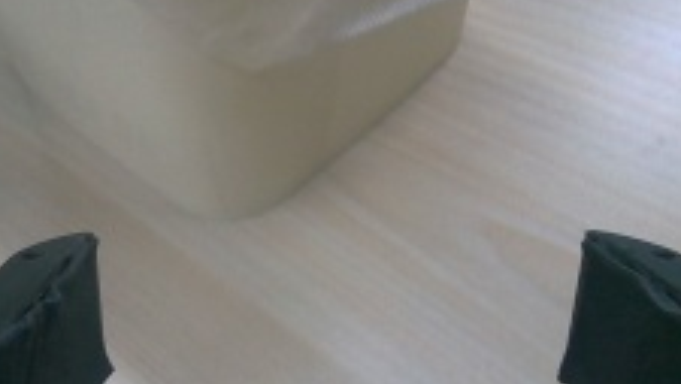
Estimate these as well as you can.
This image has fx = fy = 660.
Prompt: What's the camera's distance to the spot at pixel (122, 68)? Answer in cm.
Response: 17.8 centimetres, roughly.

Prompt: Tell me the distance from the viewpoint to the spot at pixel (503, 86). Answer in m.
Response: About 0.253 metres.

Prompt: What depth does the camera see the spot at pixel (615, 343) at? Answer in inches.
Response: 3.4 inches, roughly.

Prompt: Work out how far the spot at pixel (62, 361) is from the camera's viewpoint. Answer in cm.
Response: About 6.8 centimetres from the camera.

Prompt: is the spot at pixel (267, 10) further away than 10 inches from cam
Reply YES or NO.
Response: NO.

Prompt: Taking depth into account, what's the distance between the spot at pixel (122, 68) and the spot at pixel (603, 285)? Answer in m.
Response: Best guess: 0.138 metres.

